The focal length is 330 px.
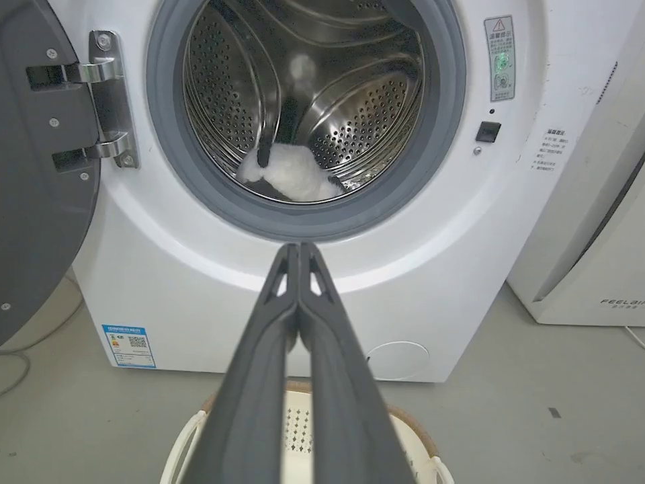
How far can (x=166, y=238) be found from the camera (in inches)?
16.91

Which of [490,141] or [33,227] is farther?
[490,141]

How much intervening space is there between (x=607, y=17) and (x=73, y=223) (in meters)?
0.56

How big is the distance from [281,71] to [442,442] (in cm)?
76.0

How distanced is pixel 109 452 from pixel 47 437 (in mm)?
107

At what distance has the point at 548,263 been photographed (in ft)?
2.56

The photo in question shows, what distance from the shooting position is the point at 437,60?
33.2 centimetres

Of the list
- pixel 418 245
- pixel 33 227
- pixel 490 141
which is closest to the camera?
pixel 33 227

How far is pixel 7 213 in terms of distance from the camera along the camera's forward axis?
27.4 centimetres

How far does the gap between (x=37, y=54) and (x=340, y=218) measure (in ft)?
1.14

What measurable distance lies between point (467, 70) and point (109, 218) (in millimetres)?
447

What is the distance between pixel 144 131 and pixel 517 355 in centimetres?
83.1

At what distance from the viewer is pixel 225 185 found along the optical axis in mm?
472

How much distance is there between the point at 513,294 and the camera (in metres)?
0.92

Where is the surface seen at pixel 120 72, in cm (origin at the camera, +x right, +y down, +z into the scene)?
(-20.6, -17.4, 31.6)

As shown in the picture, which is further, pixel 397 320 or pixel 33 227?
pixel 397 320

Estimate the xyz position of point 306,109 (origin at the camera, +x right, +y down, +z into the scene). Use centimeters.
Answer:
(-3.6, -29.3, 72.1)

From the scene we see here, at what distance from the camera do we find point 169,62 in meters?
0.32

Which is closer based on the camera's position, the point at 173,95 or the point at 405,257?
the point at 173,95

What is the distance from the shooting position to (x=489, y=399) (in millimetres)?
644

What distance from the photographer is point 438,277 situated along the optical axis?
47.3 centimetres

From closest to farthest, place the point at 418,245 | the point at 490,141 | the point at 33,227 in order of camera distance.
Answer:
the point at 33,227
the point at 490,141
the point at 418,245

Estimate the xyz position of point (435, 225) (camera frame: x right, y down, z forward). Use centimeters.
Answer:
(14.8, -2.2, 44.4)
